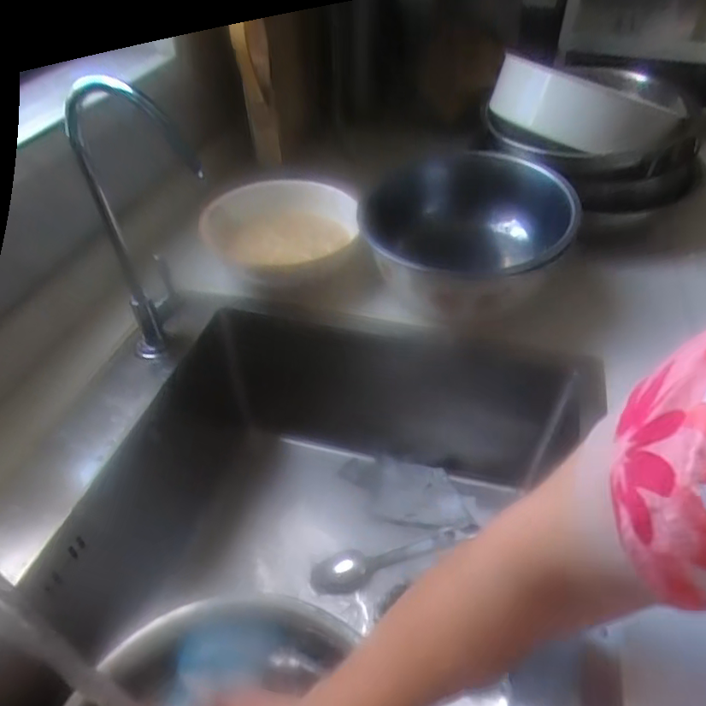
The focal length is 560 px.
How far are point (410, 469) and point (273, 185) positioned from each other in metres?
0.345

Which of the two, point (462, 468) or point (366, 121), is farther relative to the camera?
point (366, 121)

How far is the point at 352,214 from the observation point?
0.614m

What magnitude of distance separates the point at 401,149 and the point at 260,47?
1.394 feet

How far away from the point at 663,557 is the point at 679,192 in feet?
1.699

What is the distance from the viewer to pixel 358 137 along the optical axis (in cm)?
99.6

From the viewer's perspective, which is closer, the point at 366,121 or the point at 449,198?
the point at 449,198

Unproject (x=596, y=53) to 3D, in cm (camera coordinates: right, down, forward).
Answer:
(30.3, -37.4, 69.6)

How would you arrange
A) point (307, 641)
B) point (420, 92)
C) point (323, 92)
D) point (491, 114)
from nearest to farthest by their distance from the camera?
point (307, 641)
point (491, 114)
point (420, 92)
point (323, 92)

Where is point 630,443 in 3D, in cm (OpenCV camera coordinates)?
(11.1, 3.6, 22.4)

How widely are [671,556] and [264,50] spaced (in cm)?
61.3

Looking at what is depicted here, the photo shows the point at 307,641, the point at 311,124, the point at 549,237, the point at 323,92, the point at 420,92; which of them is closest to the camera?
the point at 307,641

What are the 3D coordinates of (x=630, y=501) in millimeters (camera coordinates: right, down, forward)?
(109, 58, 219)

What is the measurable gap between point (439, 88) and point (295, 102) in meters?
0.326

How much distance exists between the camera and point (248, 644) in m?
0.449

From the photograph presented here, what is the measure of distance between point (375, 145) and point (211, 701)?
0.874 m

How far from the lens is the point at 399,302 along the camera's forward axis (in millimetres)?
542

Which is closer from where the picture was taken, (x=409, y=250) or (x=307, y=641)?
(x=307, y=641)

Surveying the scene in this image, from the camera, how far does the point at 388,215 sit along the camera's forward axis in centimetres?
58.5

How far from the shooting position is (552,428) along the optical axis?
0.575m

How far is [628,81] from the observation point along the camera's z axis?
0.654m

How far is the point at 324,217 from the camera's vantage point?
0.615 m

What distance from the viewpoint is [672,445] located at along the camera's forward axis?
0.689 ft
